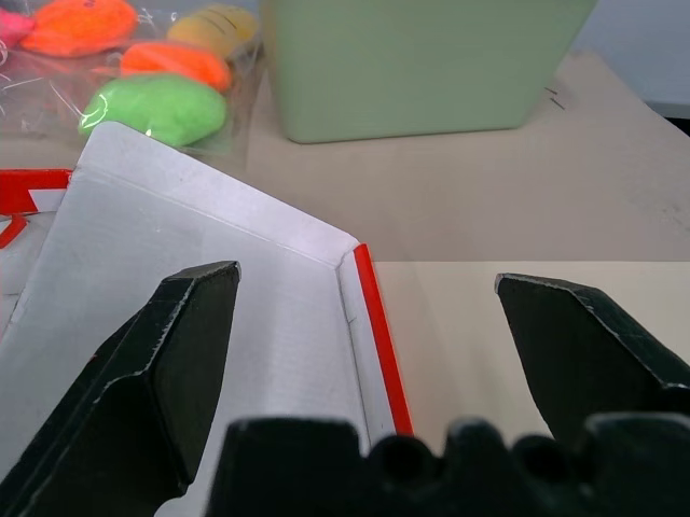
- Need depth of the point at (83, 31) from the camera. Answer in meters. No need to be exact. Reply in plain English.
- From the lens, the point at (83, 31) is about 0.39m away.
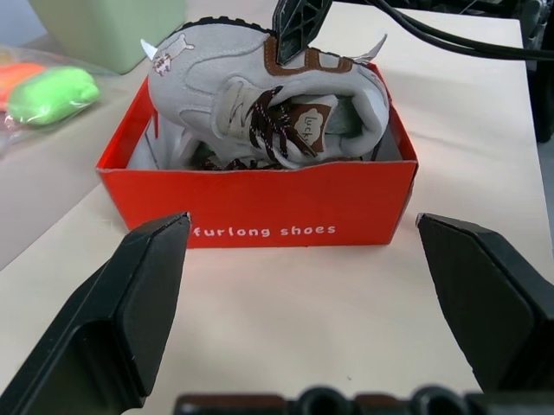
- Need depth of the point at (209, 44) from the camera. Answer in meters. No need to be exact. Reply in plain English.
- From the lens, the point at (209, 44) is about 0.20m away.
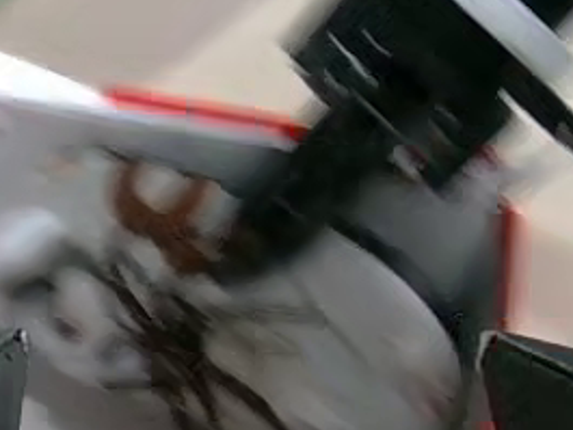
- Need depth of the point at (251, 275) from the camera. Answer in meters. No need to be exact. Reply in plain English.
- From the lens, the point at (251, 275) is about 0.23m away.
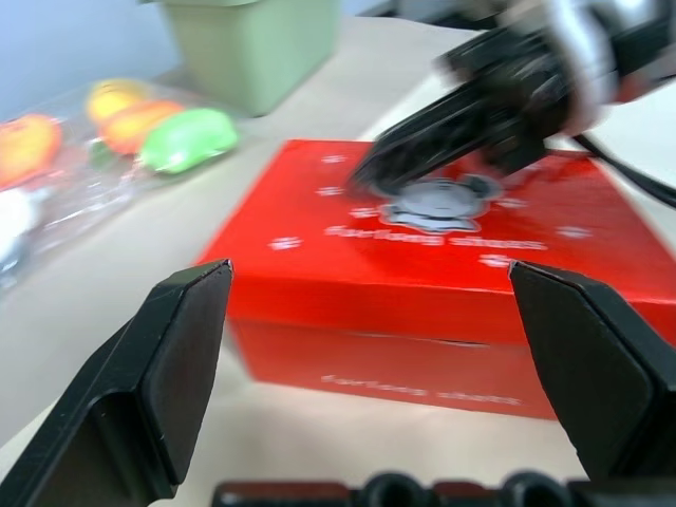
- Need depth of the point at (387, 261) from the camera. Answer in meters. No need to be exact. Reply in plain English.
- From the lens, the point at (387, 261) is about 0.17m away.
